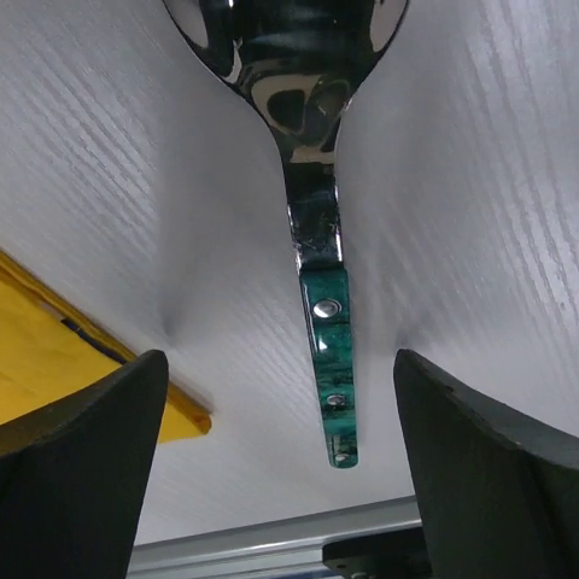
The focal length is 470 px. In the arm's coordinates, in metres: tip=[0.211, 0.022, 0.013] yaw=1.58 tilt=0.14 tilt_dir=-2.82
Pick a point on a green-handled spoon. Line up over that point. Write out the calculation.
Green-handled spoon: at (322, 241)
Where the gripper would land: (280, 357)
Error right in the image ≈ 0.010 m
Error up in the image ≈ 0.050 m
Image right, in the arm's axes = (cos(yaw), sin(yaw)) = (cos(1.58), sin(1.58)) = (-0.009, 1.000)
Image up, in the arm's axes = (-sin(yaw), cos(yaw)) = (-1.000, -0.009)
Move = error right × image right + error up × image up = 0.010 × (-0.009, 1.000) + 0.050 × (-1.000, -0.009) = (-0.050, 0.010) m
Target = tip + move = (0.211, 0.022) + (-0.050, 0.010) = (0.161, 0.032) m
Length of the move = √((-0.050)² + 0.010²) = 0.051 m
Lined up before moving (within 0.02 m)? 0.051 ≥ 0.02, so no
